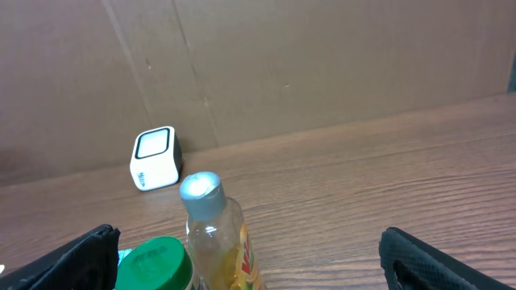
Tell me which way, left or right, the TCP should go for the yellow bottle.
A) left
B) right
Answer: A) left
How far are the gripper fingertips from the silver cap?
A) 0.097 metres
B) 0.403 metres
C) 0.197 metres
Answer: A) 0.097 metres
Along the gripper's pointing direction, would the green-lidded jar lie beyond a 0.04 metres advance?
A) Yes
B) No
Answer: A) Yes
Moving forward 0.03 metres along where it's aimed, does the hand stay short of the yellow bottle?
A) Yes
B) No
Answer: A) Yes
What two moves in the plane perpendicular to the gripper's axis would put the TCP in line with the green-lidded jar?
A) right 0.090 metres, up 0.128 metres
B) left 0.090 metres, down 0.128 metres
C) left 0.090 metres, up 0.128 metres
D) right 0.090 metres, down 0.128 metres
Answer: B) left 0.090 metres, down 0.128 metres
